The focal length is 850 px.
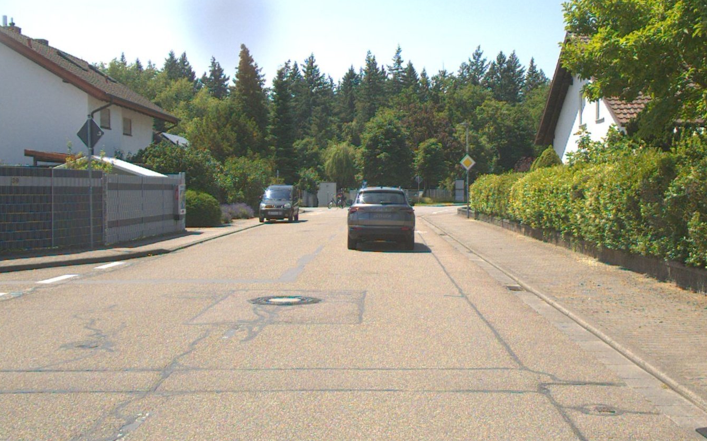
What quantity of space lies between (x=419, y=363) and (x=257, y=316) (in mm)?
3178

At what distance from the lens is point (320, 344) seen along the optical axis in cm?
844

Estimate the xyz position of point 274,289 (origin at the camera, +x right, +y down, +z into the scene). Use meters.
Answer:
(-1.17, 0.98, 12.81)

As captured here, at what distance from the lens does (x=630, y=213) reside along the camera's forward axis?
48.2 feet

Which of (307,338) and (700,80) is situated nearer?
(307,338)

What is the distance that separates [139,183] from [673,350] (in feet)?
68.9

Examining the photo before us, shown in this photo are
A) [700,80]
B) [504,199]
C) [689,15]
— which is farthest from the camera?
[504,199]

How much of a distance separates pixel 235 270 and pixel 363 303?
5.40 meters

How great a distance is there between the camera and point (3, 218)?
19451 millimetres

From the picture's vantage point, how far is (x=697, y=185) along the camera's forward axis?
11.8m

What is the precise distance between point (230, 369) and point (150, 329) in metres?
2.46

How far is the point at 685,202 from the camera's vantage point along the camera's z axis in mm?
12843

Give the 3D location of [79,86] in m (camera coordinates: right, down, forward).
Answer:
(-11.56, -5.39, 36.29)

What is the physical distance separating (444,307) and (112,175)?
1517 cm

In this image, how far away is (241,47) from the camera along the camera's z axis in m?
67.2

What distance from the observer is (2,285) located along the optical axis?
13.7 metres

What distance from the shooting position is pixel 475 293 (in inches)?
504

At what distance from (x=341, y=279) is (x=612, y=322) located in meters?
5.89

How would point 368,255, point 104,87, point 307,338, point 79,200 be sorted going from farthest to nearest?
point 104,87, point 79,200, point 368,255, point 307,338

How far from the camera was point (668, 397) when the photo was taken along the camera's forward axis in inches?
255

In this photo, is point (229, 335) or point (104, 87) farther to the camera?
point (104, 87)

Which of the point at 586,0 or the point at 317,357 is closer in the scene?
the point at 317,357

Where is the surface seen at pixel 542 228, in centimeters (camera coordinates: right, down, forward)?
(547, 22, 2449)
